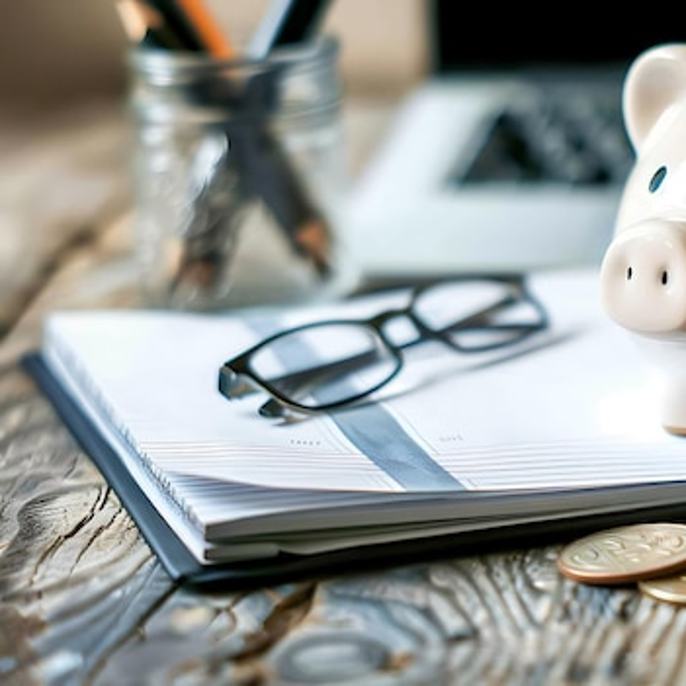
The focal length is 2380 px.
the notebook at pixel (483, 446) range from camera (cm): 69
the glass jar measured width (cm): 8
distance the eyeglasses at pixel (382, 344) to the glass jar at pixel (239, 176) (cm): 11
